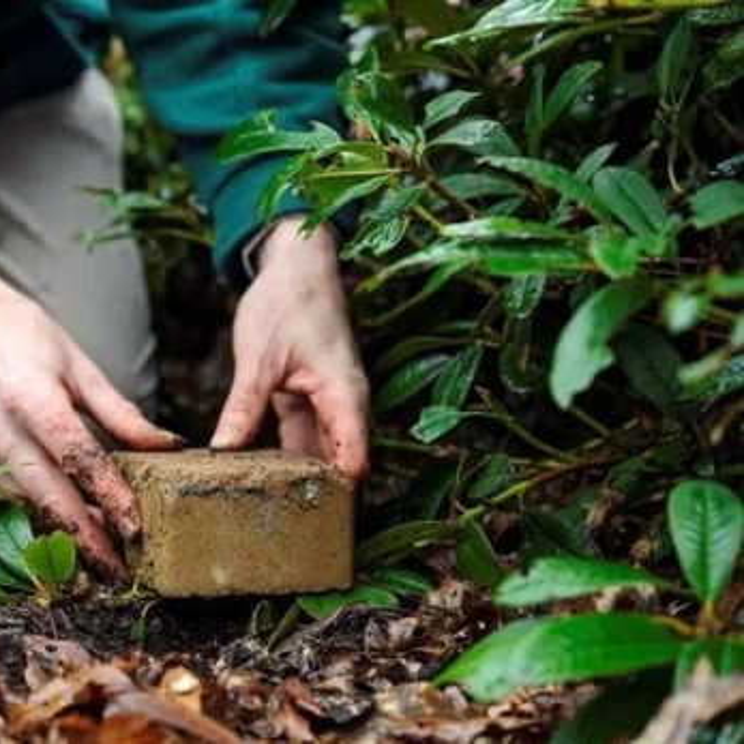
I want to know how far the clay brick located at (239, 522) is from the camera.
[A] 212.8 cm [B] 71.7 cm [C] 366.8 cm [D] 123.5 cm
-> [D] 123.5 cm
